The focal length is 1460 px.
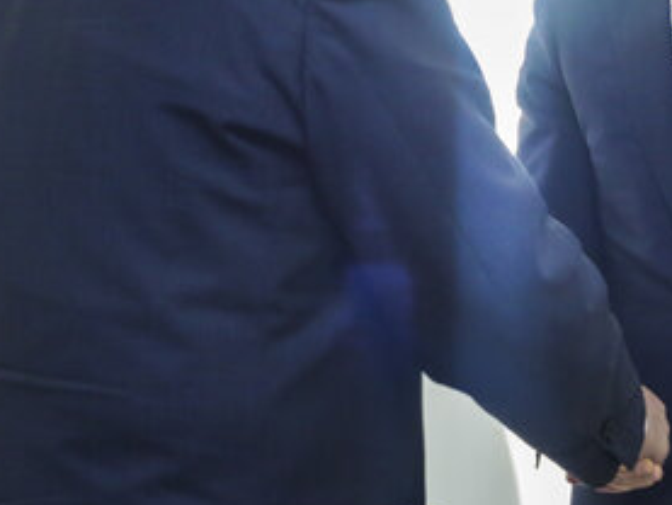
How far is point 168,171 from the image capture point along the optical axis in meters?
0.88

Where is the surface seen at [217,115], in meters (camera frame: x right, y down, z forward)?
(-0.07, -0.08, 0.88)

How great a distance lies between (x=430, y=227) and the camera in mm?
925

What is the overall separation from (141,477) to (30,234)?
160 mm

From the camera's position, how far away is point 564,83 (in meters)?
1.49

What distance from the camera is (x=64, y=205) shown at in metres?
0.89

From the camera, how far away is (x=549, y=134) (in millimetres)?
1477

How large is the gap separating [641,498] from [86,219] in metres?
0.71

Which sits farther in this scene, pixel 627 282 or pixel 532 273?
pixel 627 282

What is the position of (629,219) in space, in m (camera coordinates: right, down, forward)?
(0.28, -0.03, 1.38)

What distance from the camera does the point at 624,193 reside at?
1381mm

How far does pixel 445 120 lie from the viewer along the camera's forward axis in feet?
2.99

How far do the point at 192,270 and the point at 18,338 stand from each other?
115 mm

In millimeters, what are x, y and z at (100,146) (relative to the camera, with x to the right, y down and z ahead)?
(-140, -64, 884)

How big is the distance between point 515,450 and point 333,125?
2.26 meters

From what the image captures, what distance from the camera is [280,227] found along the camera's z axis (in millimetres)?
914

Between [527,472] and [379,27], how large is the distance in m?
2.34

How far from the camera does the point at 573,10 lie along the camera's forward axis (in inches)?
58.2

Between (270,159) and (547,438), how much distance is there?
305mm

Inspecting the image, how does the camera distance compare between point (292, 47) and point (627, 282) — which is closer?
point (292, 47)
